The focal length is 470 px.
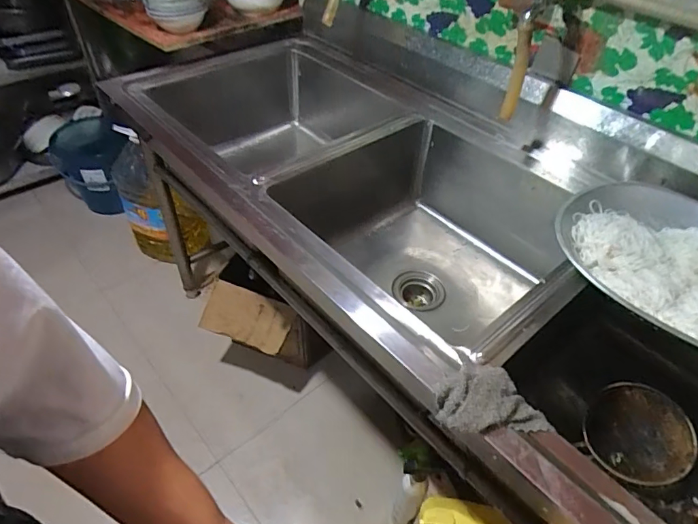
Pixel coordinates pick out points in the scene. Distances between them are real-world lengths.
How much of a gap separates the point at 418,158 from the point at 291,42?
0.576m

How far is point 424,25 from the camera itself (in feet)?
3.735

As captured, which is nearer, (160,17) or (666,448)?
(666,448)

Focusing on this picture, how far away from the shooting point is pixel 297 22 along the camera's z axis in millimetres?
1349

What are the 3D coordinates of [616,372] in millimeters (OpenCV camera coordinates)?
(501, 207, 872)

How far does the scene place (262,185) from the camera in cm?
86.4

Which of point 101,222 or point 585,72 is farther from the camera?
point 101,222

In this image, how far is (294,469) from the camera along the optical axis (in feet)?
4.209

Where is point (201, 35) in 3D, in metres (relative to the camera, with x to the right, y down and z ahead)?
(-0.378, -0.583, 1.197)

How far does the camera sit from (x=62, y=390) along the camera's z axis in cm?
32.4

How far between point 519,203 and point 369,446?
77.5 cm

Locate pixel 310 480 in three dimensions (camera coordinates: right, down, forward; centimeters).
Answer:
(-10.4, 58.9, 125.8)

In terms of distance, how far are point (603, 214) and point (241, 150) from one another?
0.978 m

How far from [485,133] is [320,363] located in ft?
2.660

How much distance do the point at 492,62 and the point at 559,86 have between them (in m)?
0.152

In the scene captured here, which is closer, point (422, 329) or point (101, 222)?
point (422, 329)

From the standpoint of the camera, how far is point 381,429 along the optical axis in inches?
53.14

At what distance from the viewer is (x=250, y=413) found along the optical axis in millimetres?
1391

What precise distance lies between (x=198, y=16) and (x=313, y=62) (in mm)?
333

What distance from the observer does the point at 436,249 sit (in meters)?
1.107

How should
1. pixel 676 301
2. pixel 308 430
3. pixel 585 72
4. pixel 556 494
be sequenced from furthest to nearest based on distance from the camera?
1. pixel 308 430
2. pixel 585 72
3. pixel 676 301
4. pixel 556 494

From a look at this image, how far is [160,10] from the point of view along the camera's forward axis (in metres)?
1.152

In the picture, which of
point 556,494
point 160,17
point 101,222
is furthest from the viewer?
point 101,222
